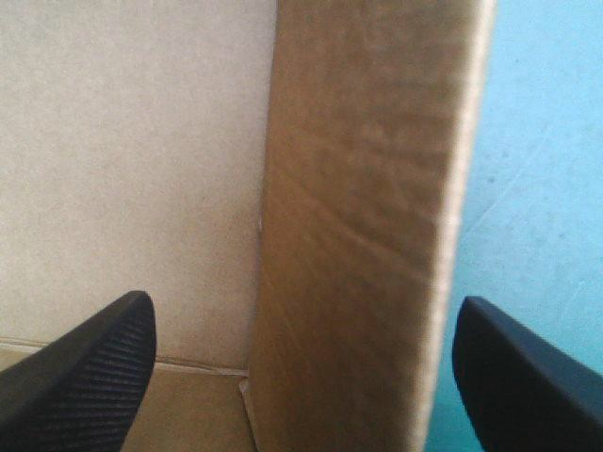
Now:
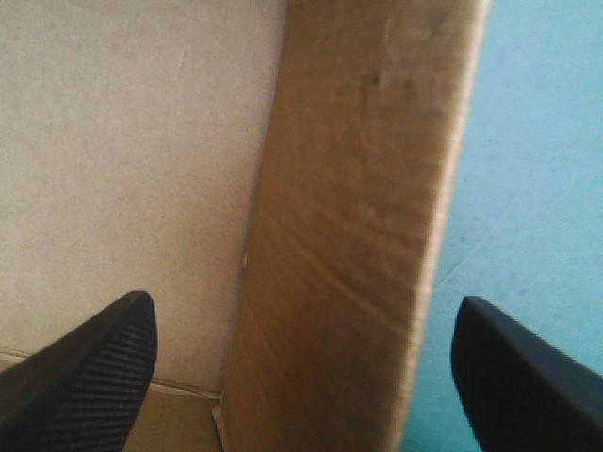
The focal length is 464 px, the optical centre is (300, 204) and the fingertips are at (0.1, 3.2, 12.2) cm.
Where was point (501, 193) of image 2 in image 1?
[534, 122]
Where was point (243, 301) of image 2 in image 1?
[261, 267]
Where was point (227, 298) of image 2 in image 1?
[241, 267]
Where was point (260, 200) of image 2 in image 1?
[267, 153]
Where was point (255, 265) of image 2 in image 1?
[268, 225]
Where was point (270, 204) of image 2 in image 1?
[277, 155]
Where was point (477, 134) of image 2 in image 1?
[501, 51]
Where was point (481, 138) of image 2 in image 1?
[507, 57]
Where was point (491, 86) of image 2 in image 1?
out of view
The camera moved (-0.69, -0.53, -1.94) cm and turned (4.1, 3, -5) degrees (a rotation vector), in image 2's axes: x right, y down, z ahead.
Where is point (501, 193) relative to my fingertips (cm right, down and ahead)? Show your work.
Match in image 1: (534, 122)
Lens distortion: small
Without the rotation = (534, 122) rotated by (-4.1, -3, 5) degrees = (507, 176)
Disparity in y = 176 - 193 = -17 px
Pixels from centre = 176 - 204 = -28 px
Depth = (focal length × move down - pixels from centre × move ahead) / disparity = (464 × (-0.53) - (-28) × (-1.94)) / (-17) = (-245.92 - 54.32) / (-17) = -300.24 / (-17) = 17.7 cm
Right of the camera = (x - centre x) × depth / focal length = (501 - 300) × 17.7 / 464 = 7.7 cm
Down from the camera = (y - centre y) × depth / focal length = (193 - 204) × 17.7 / 464 = -0.4 cm
Offset = (right, down, depth) - fingertips = (7.7, -0.4, 17.7) - (0.1, 3.2, 12.2) = (7.6, -3.6, 5.5) cm
Between the fingers? no
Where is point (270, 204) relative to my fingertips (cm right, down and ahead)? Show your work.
Match in image 1: (277, 155)
Lens distortion: small
Without the rotation = (277, 155) rotated by (-4.1, -3, 5) degrees = (256, 185)
Disparity in y = 185 - 204 = -19 px
Pixels from centre = 185 - 204 = -19 px
Depth = (focal length × move down - pixels from centre × move ahead) / disparity = (464 × (-0.53) - (-19) × (-1.94)) / (-19) = (-245.92 - 36.86) / (-19) = -282.78 / (-19) = 14.9 cm
Right of the camera = (x - centre x) × depth / focal length = (270 - 300) × 14.9 / 464 = -1.0 cm
Down from the camera = (y - centre y) × depth / focal length = (204 - 204) × 14.9 / 464 = 0.0 cm
Offset = (right, down, depth) - fingertips = (-1.0, 0.0, 14.9) - (0.1, 3.2, 12.2) = (-1.1, -3.2, 2.7) cm
Between the fingers? no
